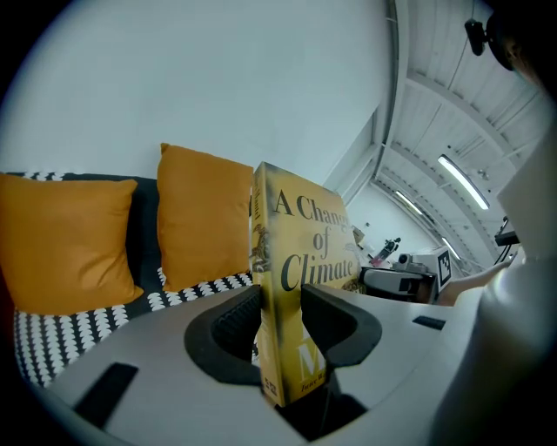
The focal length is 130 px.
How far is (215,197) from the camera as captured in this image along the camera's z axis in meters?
0.437

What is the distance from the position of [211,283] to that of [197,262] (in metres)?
0.141

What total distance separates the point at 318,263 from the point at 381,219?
5.305 m

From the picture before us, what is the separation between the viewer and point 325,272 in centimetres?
12.3

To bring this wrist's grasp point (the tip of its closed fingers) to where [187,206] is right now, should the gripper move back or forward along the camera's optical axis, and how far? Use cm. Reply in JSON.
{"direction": "forward", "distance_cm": 25.7}

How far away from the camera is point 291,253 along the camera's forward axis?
0.113 metres

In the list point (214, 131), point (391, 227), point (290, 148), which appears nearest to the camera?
point (214, 131)

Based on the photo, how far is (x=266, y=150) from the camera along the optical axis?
2.181ft

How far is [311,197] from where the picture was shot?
0.140 meters

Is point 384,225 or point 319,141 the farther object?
point 384,225

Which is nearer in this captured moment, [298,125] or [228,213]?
[228,213]

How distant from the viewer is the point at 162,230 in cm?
33.2

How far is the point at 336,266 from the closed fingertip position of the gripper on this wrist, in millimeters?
57

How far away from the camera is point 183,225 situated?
1.181 ft

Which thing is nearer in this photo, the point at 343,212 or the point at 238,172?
the point at 343,212

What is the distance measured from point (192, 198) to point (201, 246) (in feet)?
0.538

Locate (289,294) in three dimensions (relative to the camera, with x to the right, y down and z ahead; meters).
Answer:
(0.008, 0.062, 0.103)

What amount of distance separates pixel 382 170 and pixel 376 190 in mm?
866

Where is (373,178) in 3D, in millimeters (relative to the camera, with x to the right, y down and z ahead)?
(3468, -1624, 4098)

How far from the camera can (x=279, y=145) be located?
2.308 feet

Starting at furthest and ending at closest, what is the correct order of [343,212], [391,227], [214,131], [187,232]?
1. [391,227]
2. [214,131]
3. [187,232]
4. [343,212]

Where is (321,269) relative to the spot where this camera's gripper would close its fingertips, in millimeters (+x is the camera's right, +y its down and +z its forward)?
(33, -7, 12)

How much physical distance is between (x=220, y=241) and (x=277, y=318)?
0.433 m

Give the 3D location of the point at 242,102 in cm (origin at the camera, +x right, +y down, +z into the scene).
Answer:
(-14.9, -48.3, 40.9)

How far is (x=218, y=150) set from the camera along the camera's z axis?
0.491 metres

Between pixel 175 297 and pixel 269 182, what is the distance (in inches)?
20.37

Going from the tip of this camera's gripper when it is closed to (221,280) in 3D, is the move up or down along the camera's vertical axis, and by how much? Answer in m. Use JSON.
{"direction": "down", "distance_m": 0.203}
